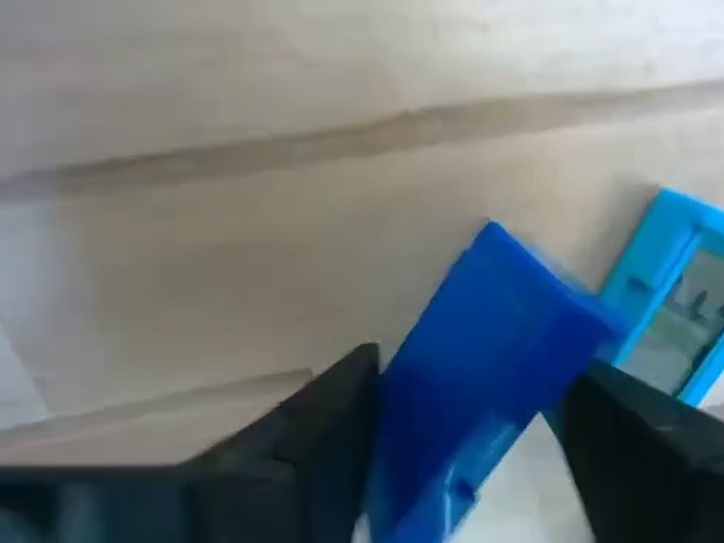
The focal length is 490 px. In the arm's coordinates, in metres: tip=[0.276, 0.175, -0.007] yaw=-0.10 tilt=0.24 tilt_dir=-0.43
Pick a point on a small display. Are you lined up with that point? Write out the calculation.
Small display: pixel (714, 284)
Spot straight below the gripper: (467, 361)
Offset right in the picture ≈ 0.056 m
Offset up in the picture ≈ 0.016 m
Picture right, in the arm's axes = (cos(yaw), sin(yaw)) = (cos(-0.10), sin(-0.10)) = (0.995, -0.100)
Picture up, in the arm's axes = (-sin(yaw), cos(yaw)) = (0.100, 0.995)
Move = offset right × picture right + offset up × picture up = 0.056 × (0.995, -0.100) + 0.016 × (0.100, 0.995) = (0.057, 0.010) m
Goal = tip + move = (0.276, 0.175) + (0.057, 0.010) = (0.333, 0.185) m
Distance to move = √(0.057² + 0.010²) = 0.058 m
Lined up (within 0.02 m)? 0.058 ≥ 0.02, so no
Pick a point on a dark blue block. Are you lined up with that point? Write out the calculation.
Dark blue block: pixel (510, 332)
Spot straight below the gripper: (467, 361)
Offset right in the picture ≈ 0.000 m
Offset up in the picture ≈ 0.020 m
Picture right, in the arm's axes = (cos(yaw), sin(yaw)) = (cos(-0.10), sin(-0.10)) = (0.995, -0.100)
Picture up, in the arm's axes = (-sin(yaw), cos(yaw)) = (0.100, 0.995)
Move = offset right × picture right + offset up × picture up = 0.000 × (0.995, -0.100) + 0.020 × (0.100, 0.995) = (0.002, 0.020) m
Goal = tip + move = (0.276, 0.175) + (0.002, 0.020) = (0.278, 0.195) m
Distance to move = √(0.002² + 0.020²) = 0.02010 m
Lined up (within 0.02 m)? 0.02010 ≥ 0.02, so no
